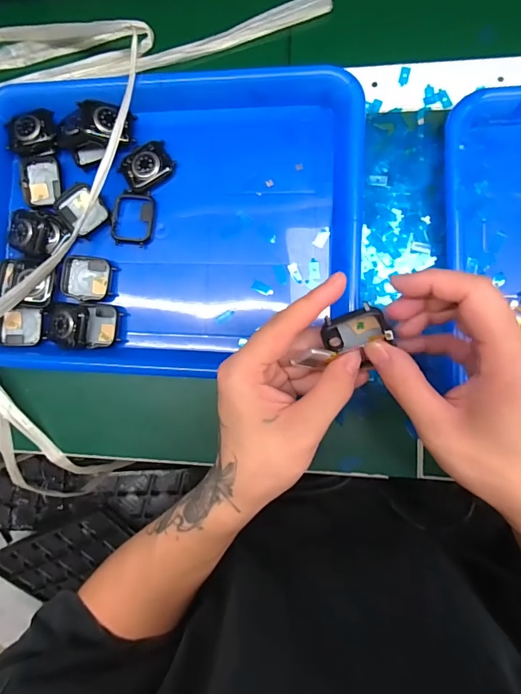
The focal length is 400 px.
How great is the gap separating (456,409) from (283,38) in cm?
33.4

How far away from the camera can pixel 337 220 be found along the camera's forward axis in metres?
0.319

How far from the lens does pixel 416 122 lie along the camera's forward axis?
12.79 inches

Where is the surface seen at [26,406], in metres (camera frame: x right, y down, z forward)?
(-0.212, 0.052, 0.352)

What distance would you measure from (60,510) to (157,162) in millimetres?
763

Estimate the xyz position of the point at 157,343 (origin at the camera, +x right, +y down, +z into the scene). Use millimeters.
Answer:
(-90, -5, 341)

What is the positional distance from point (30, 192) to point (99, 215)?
0.222ft

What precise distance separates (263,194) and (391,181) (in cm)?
10.5

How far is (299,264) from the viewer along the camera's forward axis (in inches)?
13.03

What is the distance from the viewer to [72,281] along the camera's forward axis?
338 millimetres

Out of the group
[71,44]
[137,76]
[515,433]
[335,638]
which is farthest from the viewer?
[71,44]

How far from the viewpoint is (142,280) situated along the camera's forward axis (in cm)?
34.0

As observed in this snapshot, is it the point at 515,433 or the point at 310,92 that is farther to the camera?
the point at 310,92

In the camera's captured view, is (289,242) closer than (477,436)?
No

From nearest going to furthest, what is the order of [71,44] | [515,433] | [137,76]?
[515,433] → [137,76] → [71,44]

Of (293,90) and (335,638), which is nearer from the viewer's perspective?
(335,638)

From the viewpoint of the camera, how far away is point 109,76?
33.0 centimetres

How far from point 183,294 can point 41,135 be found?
0.190 meters

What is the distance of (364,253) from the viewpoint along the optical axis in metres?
0.330

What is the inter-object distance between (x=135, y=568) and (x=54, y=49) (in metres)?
0.457

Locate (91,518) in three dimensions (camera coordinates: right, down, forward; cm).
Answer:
(-32.7, 32.5, 77.9)

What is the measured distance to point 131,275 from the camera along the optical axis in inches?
13.40

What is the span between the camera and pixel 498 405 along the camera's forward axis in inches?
8.21
